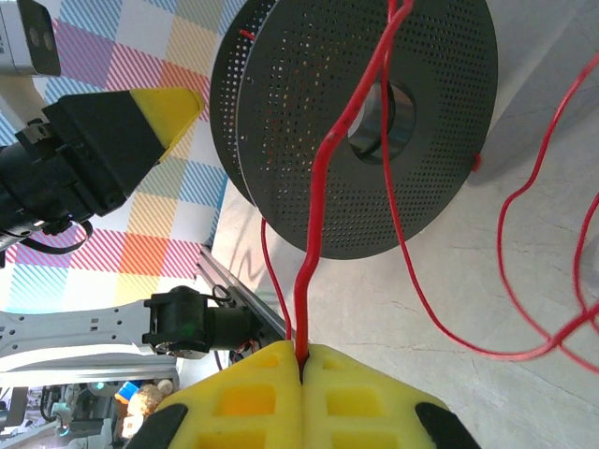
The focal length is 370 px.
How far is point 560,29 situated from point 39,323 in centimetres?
59.4

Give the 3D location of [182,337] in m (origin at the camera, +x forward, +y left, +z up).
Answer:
(0.470, 0.145, -0.143)

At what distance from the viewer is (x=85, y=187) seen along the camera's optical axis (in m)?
0.208

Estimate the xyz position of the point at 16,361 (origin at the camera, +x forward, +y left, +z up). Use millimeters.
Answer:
(443, 339, -165)

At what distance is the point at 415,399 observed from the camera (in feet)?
0.211

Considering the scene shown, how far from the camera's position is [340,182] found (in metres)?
0.227

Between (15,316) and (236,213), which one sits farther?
(236,213)

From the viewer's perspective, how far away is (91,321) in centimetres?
46.1

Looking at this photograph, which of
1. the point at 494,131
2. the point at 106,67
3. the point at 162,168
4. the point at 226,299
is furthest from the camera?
the point at 162,168

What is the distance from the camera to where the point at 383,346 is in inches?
13.39

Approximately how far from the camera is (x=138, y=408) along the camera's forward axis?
75.8 cm

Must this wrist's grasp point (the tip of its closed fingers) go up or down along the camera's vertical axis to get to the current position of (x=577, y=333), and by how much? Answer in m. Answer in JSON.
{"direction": "down", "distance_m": 0.029}

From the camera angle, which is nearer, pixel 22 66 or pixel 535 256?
pixel 22 66

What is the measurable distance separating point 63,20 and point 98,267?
453mm

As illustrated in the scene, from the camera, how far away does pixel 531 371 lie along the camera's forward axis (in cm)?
23.3

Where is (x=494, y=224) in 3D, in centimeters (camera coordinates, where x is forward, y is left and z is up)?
(26.9, -14.7, 0.1)

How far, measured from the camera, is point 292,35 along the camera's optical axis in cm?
17.2

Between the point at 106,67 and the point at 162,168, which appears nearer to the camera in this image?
the point at 106,67

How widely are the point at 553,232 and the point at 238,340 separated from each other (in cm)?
41.6

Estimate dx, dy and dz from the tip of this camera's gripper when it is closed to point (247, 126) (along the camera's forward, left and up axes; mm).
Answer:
(94, 26, 85)

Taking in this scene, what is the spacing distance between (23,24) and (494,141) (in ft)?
1.049

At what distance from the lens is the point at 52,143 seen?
0.685ft

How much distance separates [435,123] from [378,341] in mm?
206

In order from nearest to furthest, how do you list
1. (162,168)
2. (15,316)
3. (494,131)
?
(494,131) → (15,316) → (162,168)

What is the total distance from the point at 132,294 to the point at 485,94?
759 millimetres

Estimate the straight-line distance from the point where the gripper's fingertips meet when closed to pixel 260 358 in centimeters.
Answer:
1.6

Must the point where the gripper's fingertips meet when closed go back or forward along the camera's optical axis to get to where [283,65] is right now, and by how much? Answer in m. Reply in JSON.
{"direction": "forward", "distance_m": 0.085}
